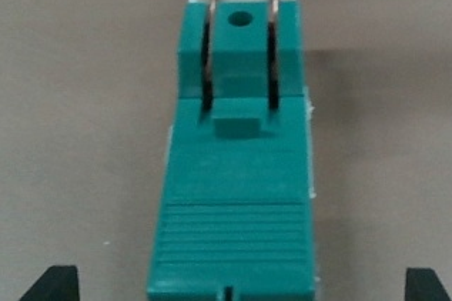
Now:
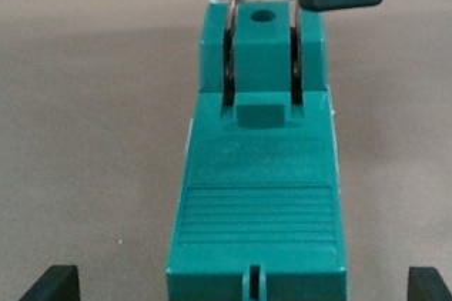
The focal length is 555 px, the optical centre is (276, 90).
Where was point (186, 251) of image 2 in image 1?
[164, 271]
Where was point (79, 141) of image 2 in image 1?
[63, 135]
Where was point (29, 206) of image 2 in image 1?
[17, 204]
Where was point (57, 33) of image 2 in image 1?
[38, 11]
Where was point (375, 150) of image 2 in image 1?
[353, 144]
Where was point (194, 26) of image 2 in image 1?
[177, 3]
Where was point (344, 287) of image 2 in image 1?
out of view
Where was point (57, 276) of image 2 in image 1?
on the gripper
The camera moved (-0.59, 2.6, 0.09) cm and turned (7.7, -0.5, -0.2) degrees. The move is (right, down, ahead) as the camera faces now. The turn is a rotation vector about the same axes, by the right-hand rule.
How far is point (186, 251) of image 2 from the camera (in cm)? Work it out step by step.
Match in image 1: (164, 271)
Lens distortion: small
With the camera's turn undone = (164, 271) rotated by (-7.7, 0.5, 0.2) degrees = (162, 357)
Parallax in y = 357 - 251 = 106 px
Pixels from centre = 357 - 90 = 267 px
Depth = (focal length * move down - pixels from centre * move ahead) / parallax = (555 * 2.6 - 267 * 0.09) / 106 = (1443 - 24.03) / 106 = 1418.97 / 106 = 13.4 cm
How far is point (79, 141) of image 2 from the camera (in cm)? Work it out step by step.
Match in image 1: (63, 135)
Lens distortion: small
With the camera's turn undone = (63, 135) rotated by (-7.7, 0.5, 0.2) degrees = (64, 210)
Parallax in y = 210 - 141 = 69 px
Pixels from centre = 210 - 90 = 120 px
Depth = (focal length * move down - pixels from centre * move ahead) / parallax = (555 * 2.6 - 120 * 0.09) / 69 = (1443 - 10.8) / 69 = 1432.2 / 69 = 20.8 cm
